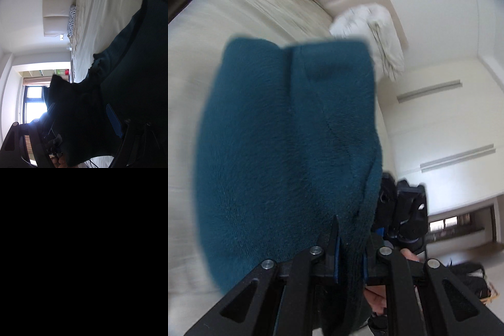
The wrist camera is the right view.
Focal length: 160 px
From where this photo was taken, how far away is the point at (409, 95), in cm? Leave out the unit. 192
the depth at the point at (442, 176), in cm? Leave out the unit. 150
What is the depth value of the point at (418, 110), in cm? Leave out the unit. 180
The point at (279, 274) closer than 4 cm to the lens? nope
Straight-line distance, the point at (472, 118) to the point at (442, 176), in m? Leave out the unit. 0.91
